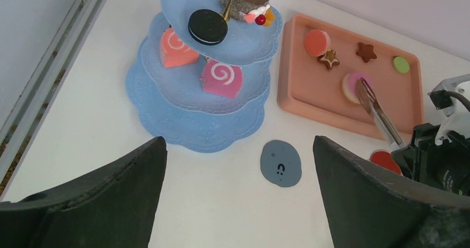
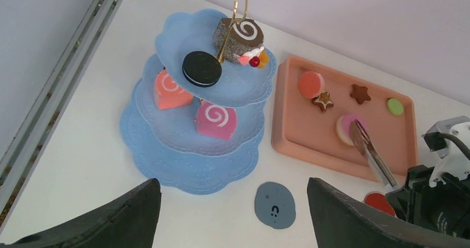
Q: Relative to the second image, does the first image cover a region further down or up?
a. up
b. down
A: b
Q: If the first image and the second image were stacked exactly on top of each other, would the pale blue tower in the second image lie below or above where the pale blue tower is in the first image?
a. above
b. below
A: b
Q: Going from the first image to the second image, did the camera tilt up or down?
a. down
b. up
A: b
